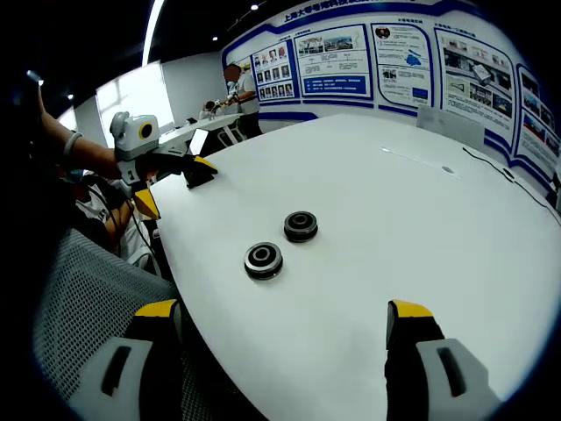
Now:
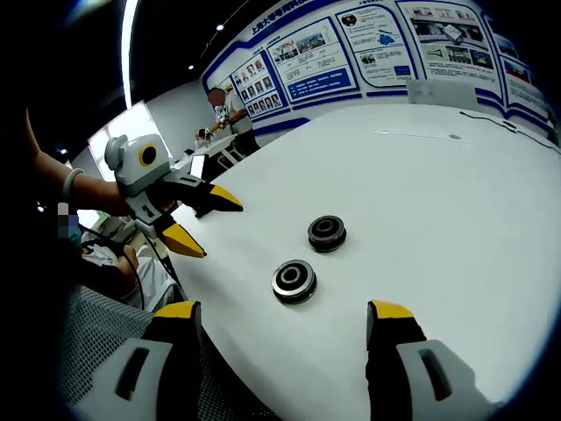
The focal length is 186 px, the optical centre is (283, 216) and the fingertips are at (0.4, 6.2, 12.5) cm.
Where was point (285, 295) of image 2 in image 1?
[253, 269]
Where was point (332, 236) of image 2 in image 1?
[304, 229]
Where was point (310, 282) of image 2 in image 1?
[276, 263]
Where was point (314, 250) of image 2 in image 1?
[286, 238]
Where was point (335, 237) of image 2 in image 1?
[306, 231]
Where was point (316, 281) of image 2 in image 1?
[281, 263]
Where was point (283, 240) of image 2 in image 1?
[260, 224]
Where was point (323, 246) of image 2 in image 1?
[295, 237]
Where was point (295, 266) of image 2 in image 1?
[267, 247]
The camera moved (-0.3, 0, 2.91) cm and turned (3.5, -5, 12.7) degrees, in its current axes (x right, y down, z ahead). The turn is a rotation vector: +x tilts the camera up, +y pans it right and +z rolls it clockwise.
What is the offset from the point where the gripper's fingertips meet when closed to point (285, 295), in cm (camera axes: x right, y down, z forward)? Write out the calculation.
Match in image 1: (253, 269)
Lens distortion: too large to triangulate
Estimated depth ≈ 15.5 cm
Right of the camera ≈ 0.1 cm
Down from the camera ≈ 7.0 cm
From the fingertips = (right, down, depth) - fingertips = (0.1, 7.0, 15.5) - (0.4, 6.2, 12.5) = (-0.3, 0.8, 3.0) cm
Would closing now pinch that exact spot? no
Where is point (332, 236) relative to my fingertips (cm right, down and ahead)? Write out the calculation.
Match in image 1: (304, 229)
Lens distortion: small
Corrected for the turn = (304, 229) rotated by (-3.5, 5, -12.7) degrees = (324, 234)
Shift in x = 324 - 332 = -8 px, too small to triangulate
Estimated depth ≈ 19.0 cm
Right of the camera = (x - centre x) · depth / focal length = (332 - 283) · 19.0 / 186 = 5.0 cm
Down from the camera = (y - centre y) · depth / focal length = (236 - 216) · 19.0 / 186 = 2.0 cm
From the fingertips = (right, down, depth) - fingertips = (5.0, 2.0, 19.0) - (0.4, 6.2, 12.5) = (4.6, -4.2, 6.5) cm
Would closing now pinch that exact spot? no
